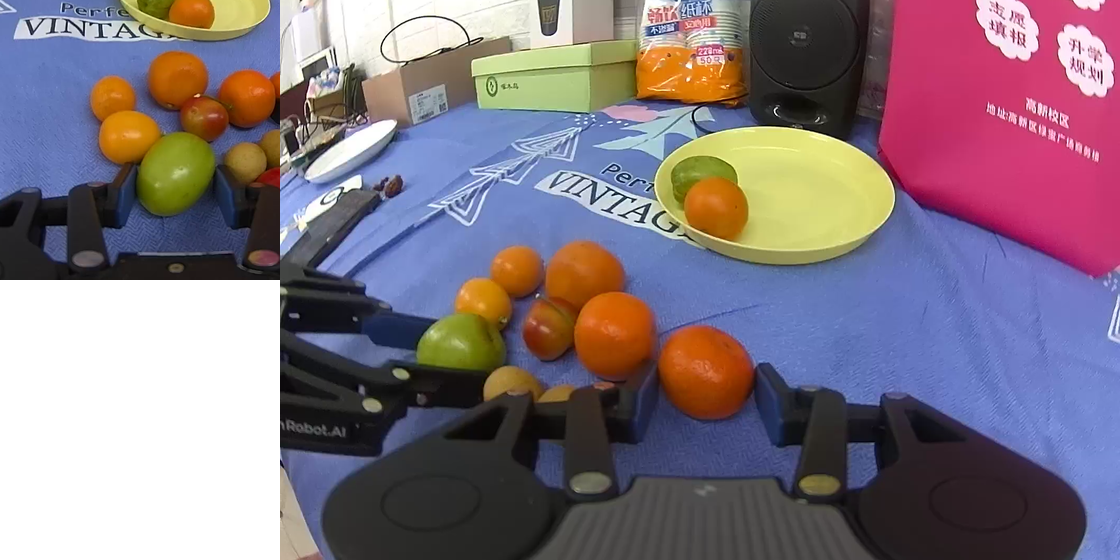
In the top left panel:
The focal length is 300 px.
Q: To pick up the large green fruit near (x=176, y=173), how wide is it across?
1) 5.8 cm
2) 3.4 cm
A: 2
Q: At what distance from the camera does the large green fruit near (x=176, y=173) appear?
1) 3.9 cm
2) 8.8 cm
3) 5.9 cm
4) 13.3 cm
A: 4
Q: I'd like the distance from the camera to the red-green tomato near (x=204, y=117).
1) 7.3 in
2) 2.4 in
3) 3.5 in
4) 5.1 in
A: 1
